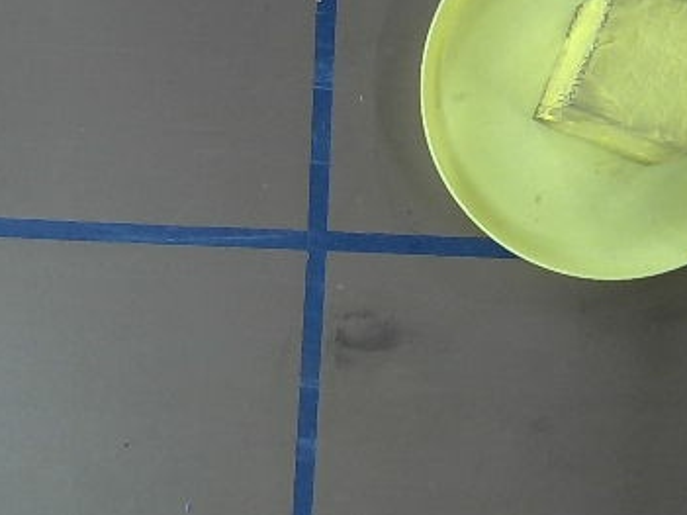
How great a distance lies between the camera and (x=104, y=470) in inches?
17.88

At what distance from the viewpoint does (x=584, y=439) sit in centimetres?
47.3

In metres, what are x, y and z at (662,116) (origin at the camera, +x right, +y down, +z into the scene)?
(0.135, -0.060, 0.404)

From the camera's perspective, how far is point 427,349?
46.5 centimetres

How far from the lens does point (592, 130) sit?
0.43 metres

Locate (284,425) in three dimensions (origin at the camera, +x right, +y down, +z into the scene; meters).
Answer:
(-0.030, 0.086, 0.461)

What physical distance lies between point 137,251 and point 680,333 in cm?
27.7

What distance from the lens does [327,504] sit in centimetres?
46.4

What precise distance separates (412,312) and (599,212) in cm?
10.5

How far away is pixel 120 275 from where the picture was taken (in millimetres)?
452

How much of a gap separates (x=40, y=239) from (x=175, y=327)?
82 mm

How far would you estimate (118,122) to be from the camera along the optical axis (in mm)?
450

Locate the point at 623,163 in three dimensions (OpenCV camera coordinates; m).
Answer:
(0.138, -0.046, 0.467)

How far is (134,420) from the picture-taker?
17.90 inches

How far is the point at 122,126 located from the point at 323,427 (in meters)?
0.18

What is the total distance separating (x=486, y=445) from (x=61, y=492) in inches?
8.64

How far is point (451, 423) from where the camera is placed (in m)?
0.47

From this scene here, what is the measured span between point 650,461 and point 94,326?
0.954 ft
